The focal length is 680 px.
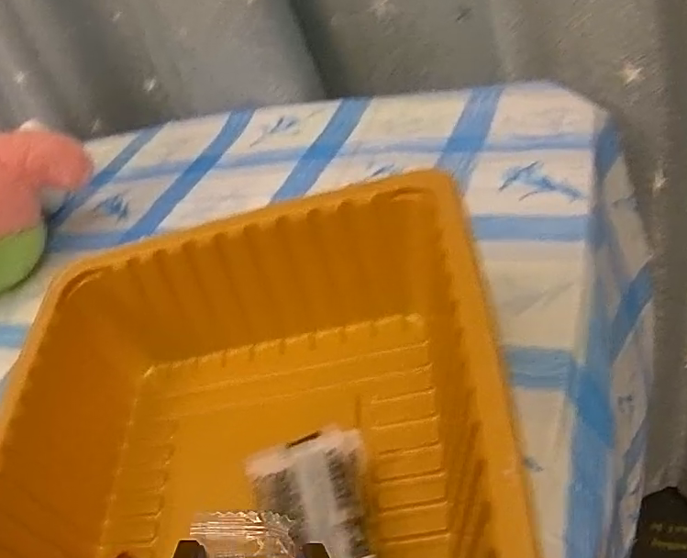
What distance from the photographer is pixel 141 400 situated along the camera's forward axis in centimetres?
35.4

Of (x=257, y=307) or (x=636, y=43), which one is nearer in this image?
(x=257, y=307)

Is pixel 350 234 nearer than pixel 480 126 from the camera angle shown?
Yes

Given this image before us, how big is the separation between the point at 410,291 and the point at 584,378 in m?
0.10

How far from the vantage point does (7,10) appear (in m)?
0.71

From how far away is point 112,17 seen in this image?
76.5 cm

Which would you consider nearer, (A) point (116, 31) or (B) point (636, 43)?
(B) point (636, 43)

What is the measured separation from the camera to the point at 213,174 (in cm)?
56.9

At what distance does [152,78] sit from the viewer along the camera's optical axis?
82.5 cm

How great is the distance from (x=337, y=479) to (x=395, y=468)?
0.114ft

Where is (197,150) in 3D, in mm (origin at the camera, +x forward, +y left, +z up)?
(623, 132, 121)

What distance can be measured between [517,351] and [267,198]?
25.1cm

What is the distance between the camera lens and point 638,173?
619 millimetres

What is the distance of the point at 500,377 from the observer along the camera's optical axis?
219 mm

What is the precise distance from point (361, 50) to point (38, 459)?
1.740 ft

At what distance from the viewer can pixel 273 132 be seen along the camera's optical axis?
23.91 inches

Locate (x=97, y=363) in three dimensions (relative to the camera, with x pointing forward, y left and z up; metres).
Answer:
(0.342, 0.128, -0.043)

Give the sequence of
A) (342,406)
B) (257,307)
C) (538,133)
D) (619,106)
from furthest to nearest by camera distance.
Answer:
1. (619,106)
2. (538,133)
3. (257,307)
4. (342,406)

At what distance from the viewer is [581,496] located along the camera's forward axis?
0.854 feet

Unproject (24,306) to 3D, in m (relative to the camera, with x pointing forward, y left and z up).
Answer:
(0.481, 0.239, -0.015)

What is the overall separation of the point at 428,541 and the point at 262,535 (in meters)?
0.13

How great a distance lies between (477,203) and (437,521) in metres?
0.23

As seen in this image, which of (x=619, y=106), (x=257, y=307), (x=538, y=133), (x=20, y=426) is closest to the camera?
(x=20, y=426)
